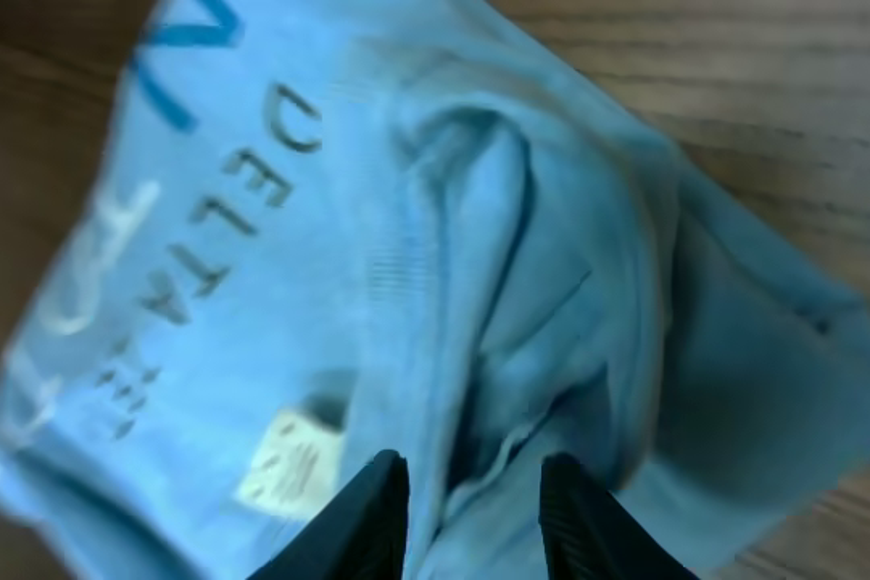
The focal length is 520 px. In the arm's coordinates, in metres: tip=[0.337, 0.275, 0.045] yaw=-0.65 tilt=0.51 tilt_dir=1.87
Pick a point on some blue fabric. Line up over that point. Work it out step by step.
Blue fabric: at (400, 247)
Going straight down, the gripper lands at: (516, 430)
Error right in the picture: about -0.029 m
Error up in the picture: about 0.041 m
Picture right, in the arm's axes = (cos(yaw), sin(yaw)) = (cos(-0.65), sin(-0.65)) = (0.796, -0.605)
Picture up, in the arm's axes = (-sin(yaw), cos(yaw)) = (0.605, 0.796)
Move = error right * picture right + error up * picture up = -0.029 * (0.796, -0.605) + 0.041 * (0.605, 0.796) = (0.002, 0.050) m
Goal = tip + move = (0.337, 0.275) + (0.002, 0.050) = (0.339, 0.325) m
Length of the move = sqrt(0.002^2 + 0.050^2) = 0.050 m
Lined up to begin with (within 0.02 m)? 0.050 >= 0.02, so no
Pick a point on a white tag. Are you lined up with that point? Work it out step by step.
White tag: at (289, 485)
Going straight down, the gripper lands at: (516, 430)
Error right in the picture: about -0.066 m
Error up in the picture: about -0.027 m
Picture right, in the arm's axes = (cos(yaw), sin(yaw)) = (cos(-0.65), sin(-0.65)) = (0.796, -0.605)
Picture up, in the arm's axes = (-sin(yaw), cos(yaw)) = (0.605, 0.796)
Move = error right * picture right + error up * picture up = -0.066 * (0.796, -0.605) + (-0.027) * (0.605, 0.796) = (-0.069, 0.018) m
Goal = tip + move = (0.337, 0.275) + (-0.069, 0.018) = (0.268, 0.293) m
Length of the move = sqrt((-0.069)^2 + 0.018^2) = 0.071 m
Lined up (within 0.02 m)? 0.071 >= 0.02, so no
